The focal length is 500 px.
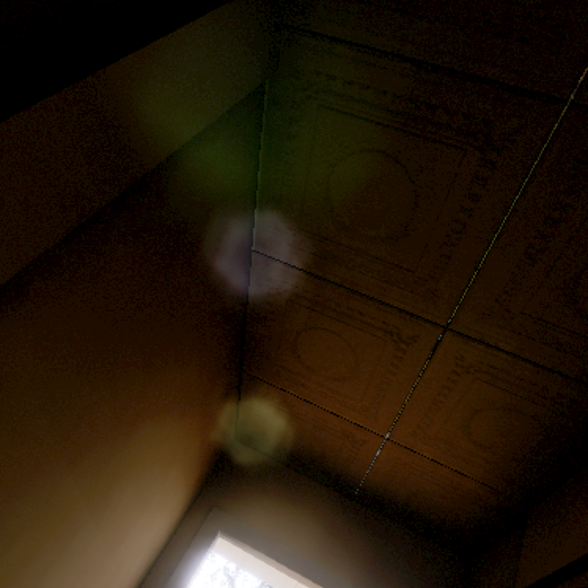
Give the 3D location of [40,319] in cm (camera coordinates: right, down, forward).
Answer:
(-66, 7, 126)

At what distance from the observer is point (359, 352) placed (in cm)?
267

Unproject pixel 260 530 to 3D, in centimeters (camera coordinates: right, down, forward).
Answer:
(-24, 167, 336)

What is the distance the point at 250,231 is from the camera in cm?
246

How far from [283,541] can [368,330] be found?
1776 mm

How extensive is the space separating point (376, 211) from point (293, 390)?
1.41 m

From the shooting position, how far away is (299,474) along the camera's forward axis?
12.2ft

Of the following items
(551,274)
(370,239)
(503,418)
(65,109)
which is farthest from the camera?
(503,418)

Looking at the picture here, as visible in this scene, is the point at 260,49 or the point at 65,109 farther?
the point at 260,49

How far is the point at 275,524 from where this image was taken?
341cm

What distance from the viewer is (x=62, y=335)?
4.48 ft

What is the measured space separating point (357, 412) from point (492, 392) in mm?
819

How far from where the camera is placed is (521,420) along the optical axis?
8.10ft

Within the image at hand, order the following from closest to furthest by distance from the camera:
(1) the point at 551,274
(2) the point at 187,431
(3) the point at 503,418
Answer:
(1) the point at 551,274 < (3) the point at 503,418 < (2) the point at 187,431

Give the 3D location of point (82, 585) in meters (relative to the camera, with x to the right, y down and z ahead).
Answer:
(-0.98, 1.35, 2.11)

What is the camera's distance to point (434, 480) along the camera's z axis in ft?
10.0

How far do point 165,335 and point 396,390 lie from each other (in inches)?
52.8

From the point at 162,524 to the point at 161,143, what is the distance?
240 cm

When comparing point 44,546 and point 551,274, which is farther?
point 551,274

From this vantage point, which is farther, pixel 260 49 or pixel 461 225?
pixel 461 225

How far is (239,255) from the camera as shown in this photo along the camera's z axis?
244cm

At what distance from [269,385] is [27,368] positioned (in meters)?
2.05

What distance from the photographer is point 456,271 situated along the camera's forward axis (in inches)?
84.0
